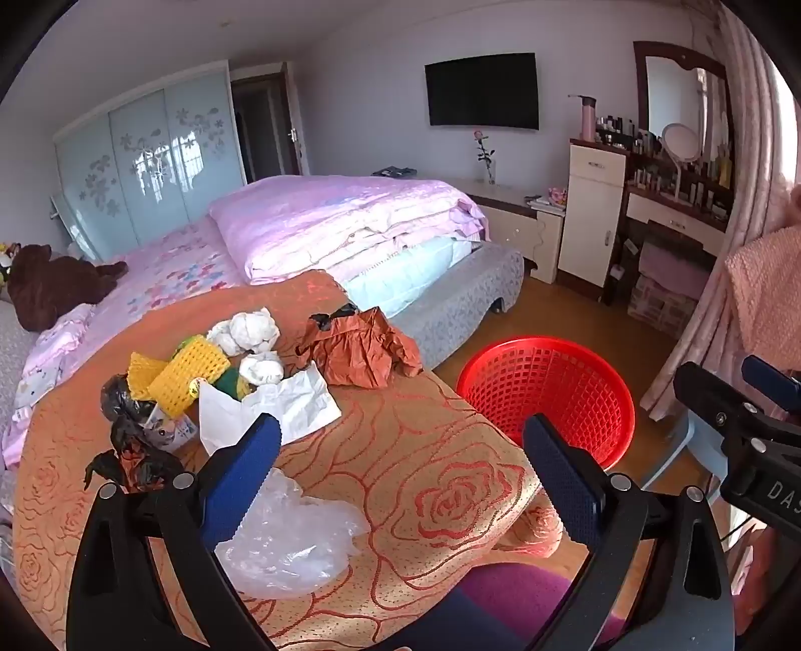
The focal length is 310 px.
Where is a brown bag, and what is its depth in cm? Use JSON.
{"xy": [354, 349], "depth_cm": 25.0}
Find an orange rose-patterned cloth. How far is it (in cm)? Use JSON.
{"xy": [440, 484], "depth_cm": 19.1}
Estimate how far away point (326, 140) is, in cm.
317.3
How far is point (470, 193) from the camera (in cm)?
168.3
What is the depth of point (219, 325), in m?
0.301
